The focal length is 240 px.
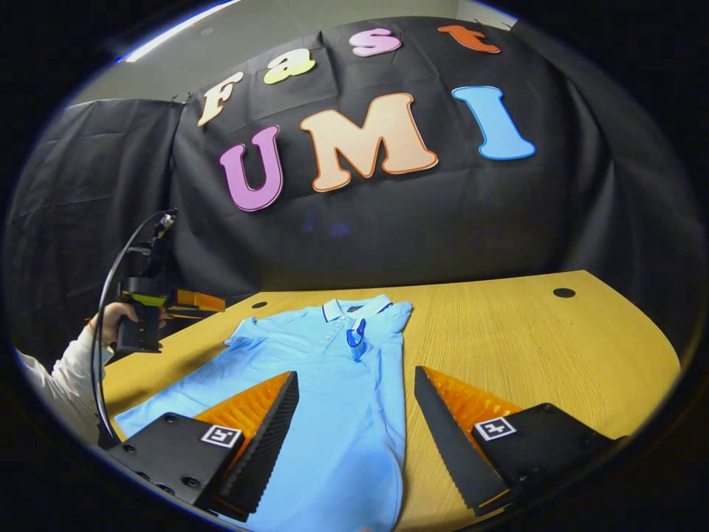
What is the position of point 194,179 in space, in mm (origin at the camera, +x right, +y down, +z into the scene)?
(-688, -427, 783)

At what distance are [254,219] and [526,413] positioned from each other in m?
0.86

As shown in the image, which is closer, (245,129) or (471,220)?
(471,220)

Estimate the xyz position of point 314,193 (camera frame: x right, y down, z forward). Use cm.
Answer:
(-12.0, -24.7, 67.0)

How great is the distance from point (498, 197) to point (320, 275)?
0.59m

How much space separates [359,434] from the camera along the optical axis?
0.20 meters

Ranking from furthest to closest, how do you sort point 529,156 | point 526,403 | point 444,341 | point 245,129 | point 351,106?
point 245,129, point 351,106, point 529,156, point 444,341, point 526,403

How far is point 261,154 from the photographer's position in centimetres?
68.0

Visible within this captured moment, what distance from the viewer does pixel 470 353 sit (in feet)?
0.97

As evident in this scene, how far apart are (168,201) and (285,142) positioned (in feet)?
2.27

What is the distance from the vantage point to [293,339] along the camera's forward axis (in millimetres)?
437

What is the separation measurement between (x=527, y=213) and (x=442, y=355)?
47.7cm

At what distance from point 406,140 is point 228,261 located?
81.2 cm

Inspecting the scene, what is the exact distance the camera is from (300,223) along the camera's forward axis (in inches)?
28.05

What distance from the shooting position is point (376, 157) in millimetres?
588

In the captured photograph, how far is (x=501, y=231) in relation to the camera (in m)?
0.52

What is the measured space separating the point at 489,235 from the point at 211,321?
2.717 ft

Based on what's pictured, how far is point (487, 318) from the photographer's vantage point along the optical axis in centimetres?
37.7

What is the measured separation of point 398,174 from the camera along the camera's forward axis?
58.1cm

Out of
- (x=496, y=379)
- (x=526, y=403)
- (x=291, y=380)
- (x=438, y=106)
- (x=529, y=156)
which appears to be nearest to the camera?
(x=291, y=380)

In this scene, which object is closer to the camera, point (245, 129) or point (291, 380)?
point (291, 380)

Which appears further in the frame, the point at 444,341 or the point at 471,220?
the point at 471,220

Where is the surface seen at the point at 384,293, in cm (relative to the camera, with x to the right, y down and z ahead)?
(8.1, 8.4, 63.0)
